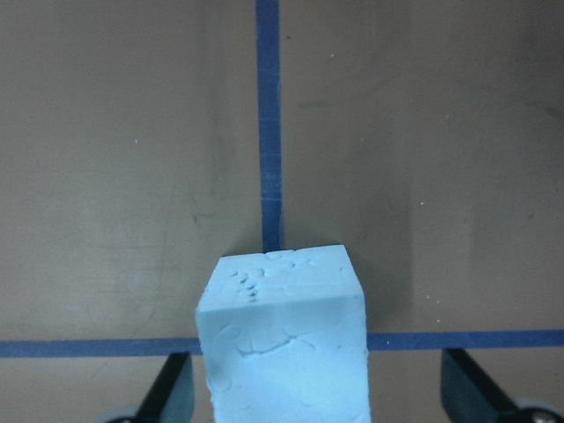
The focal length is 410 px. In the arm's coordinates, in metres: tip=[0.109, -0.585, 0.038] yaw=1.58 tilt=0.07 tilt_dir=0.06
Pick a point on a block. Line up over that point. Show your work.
Block: pixel (280, 315)
Where the gripper would land: (313, 359)
Gap right in the image ~ -0.012 m
Gap up in the image ~ 0.025 m
Image right, in the arm's axes = (cos(yaw), sin(yaw)) = (cos(1.58), sin(1.58)) = (-0.009, 1.000)
Image up, in the arm's axes = (-sin(yaw), cos(yaw)) = (-1.000, -0.009)
Move = gap right * image right + gap up * image up = -0.012 * (-0.009, 1.000) + 0.025 * (-1.000, -0.009) = (-0.025, -0.012) m
Goal = tip + move = (0.109, -0.585) + (-0.025, -0.012) = (0.084, -0.597) m
Length of the move = sqrt((-0.025)**2 + (-0.012)**2) = 0.028 m
Already lined up (within 0.02 m)? 0.028 >= 0.02, so no
